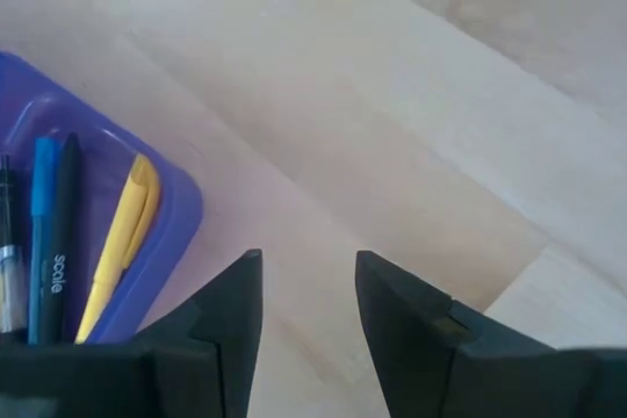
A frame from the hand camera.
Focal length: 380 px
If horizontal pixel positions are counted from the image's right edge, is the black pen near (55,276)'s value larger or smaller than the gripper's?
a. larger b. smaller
a
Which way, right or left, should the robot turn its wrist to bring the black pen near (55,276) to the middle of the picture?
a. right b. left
b
